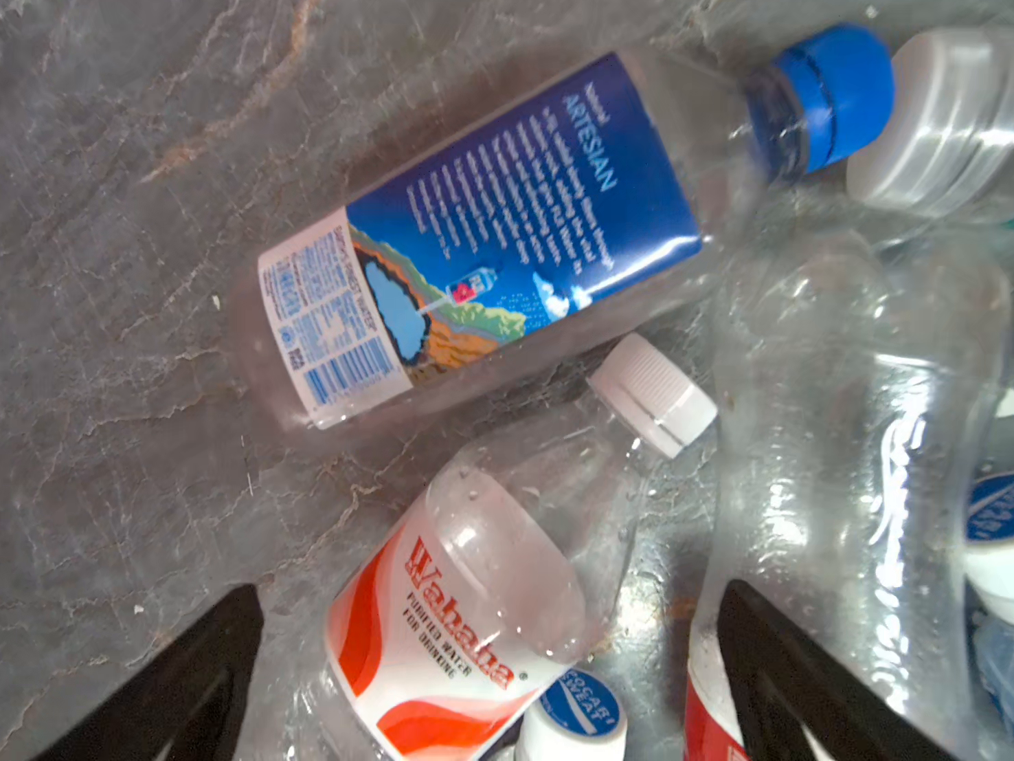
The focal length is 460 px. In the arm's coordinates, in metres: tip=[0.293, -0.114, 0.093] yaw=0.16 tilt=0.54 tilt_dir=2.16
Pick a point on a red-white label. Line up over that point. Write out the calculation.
Red-white label: at (441, 676)
Spot straight below the gripper: (508, 560)
Offset right in the image ≈ -0.018 m
Offset up in the image ≈ -0.029 m
Image right, in the arm's axes = (cos(yaw), sin(yaw)) = (cos(0.16), sin(0.16)) = (0.987, 0.159)
Image up, in the arm's axes = (-sin(yaw), cos(yaw)) = (-0.159, 0.987)
Move = offset right × image right + offset up × image up = -0.018 × (0.987, 0.159) + (-0.029) × (-0.159, 0.987) = (-0.013, -0.031) m
Goal = tip + move = (0.293, -0.114) + (-0.013, -0.031) = (0.280, -0.145) m
Distance to move = √((-0.013)² + (-0.031)²) = 0.034 m
Lined up before the move (within 0.02 m)? 0.034 ≥ 0.02, so no
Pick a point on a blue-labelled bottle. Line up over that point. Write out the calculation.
Blue-labelled bottle: at (587, 201)
Spot straight below the gripper: (508, 560)
Offset right in the image ≈ 0.020 m
Offset up in the image ≈ 0.082 m
Image right, in the arm's axes = (cos(yaw), sin(yaw)) = (cos(0.16), sin(0.16)) = (0.987, 0.159)
Image up, in the arm's axes = (-sin(yaw), cos(yaw)) = (-0.159, 0.987)
Move = offset right × image right + offset up × image up = 0.020 × (0.987, 0.159) + 0.082 × (-0.159, 0.987) = (0.007, 0.084) m
Goal = tip + move = (0.293, -0.114) + (0.007, 0.084) = (0.300, -0.030) m
Distance to move = √(0.007² + 0.084²) = 0.084 m
Lined up before the move (within 0.02 m)? 0.084 ≥ 0.02, so no
